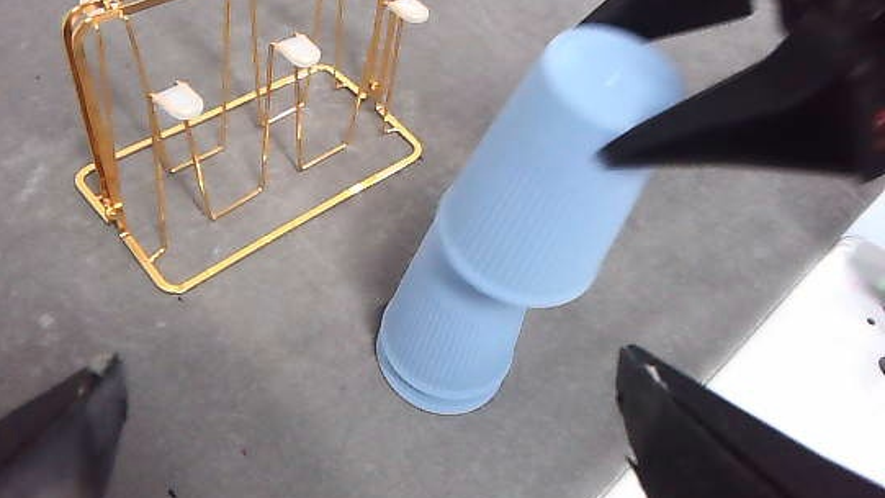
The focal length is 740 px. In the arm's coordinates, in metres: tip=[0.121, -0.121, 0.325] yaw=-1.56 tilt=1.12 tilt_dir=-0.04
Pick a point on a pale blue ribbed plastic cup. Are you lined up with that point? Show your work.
Pale blue ribbed plastic cup: at (530, 218)
Where the gripper would land if it went straight down: below the image
Error right in the image ≈ 0.075 m
Error up in the image ≈ 0.138 m
Image right, in the arm's axes = (cos(yaw), sin(yaw)) = (cos(-1.56), sin(-1.56)) = (0.011, -1.000)
Image up, in the arm's axes = (-sin(yaw), cos(yaw)) = (1.000, 0.011)
Move = error right × image right + error up × image up = 0.075 × (0.011, -1.000) + 0.138 × (1.000, 0.011) = (0.139, -0.073) m
New position = tip + move = (0.121, -0.121) + (0.139, -0.073) = (0.260, -0.194) m
Distance to move = √(0.139² + (-0.073)²) = 0.157 m
Lined up (within 0.02 m)? 0.157 ≥ 0.02, so no
